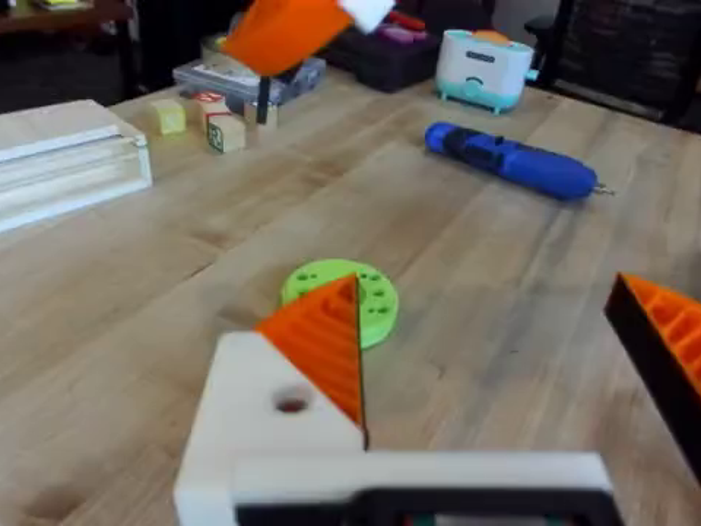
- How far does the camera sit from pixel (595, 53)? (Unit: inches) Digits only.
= 64.6
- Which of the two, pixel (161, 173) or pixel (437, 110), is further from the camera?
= pixel (437, 110)
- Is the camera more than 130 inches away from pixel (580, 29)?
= No.
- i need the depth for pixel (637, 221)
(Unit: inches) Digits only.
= 22.9
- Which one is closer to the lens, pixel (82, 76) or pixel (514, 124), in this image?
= pixel (514, 124)
